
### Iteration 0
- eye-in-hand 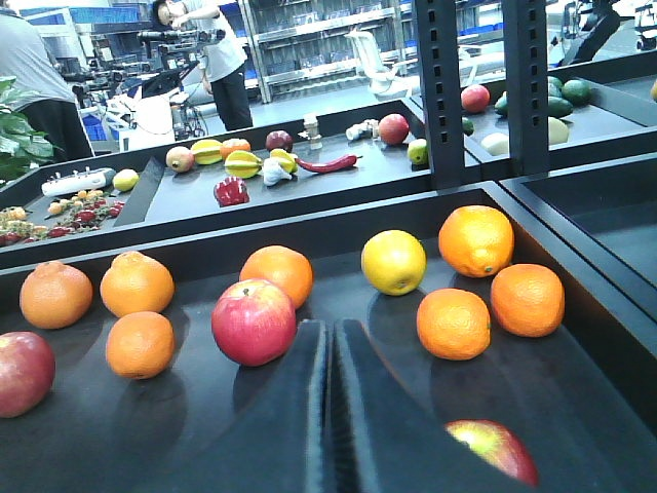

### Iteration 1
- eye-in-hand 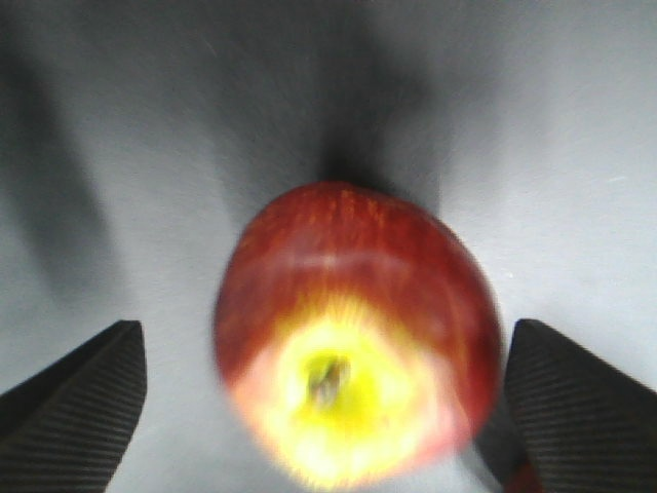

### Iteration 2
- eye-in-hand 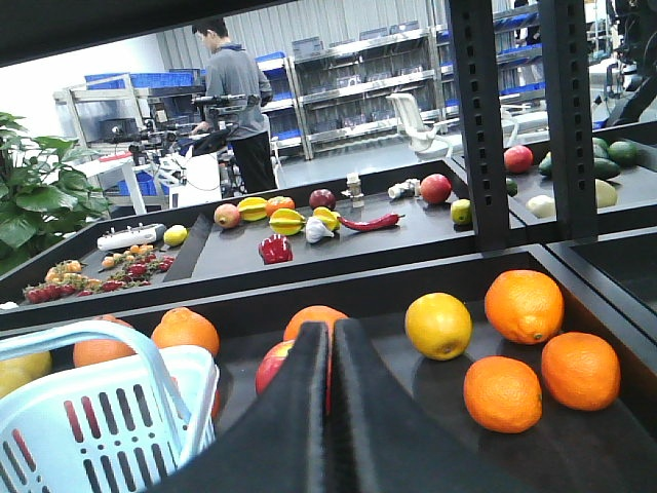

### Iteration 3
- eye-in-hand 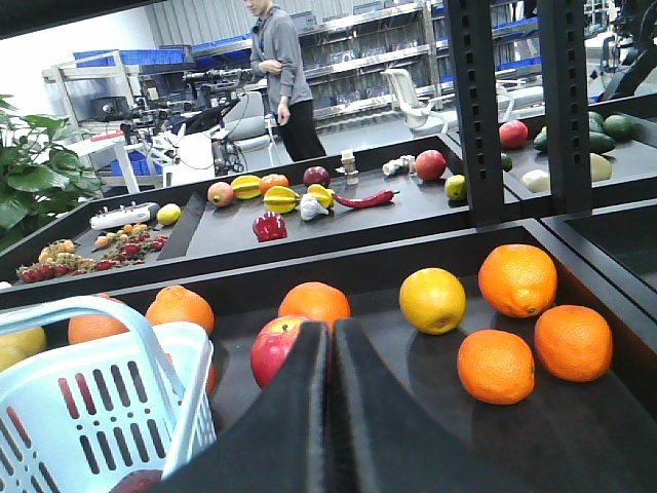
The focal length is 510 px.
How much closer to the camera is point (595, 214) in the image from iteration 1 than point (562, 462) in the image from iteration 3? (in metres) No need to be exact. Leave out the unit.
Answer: 0.27
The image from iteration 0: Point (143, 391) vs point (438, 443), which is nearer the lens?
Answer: point (438, 443)
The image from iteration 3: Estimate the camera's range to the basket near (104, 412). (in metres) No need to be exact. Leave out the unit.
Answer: 0.50
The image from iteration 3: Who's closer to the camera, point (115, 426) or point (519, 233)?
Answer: point (115, 426)
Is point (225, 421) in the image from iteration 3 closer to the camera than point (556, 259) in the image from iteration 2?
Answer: yep
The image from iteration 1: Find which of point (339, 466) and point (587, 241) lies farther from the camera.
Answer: point (587, 241)
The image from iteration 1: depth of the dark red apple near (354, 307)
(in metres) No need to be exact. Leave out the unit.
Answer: 0.10
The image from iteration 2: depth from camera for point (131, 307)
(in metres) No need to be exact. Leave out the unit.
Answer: 0.97
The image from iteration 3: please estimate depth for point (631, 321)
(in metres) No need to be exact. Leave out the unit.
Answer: 0.50
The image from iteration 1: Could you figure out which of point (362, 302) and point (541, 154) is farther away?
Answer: point (541, 154)
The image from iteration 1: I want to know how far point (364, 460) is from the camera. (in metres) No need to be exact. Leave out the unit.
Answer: 0.11
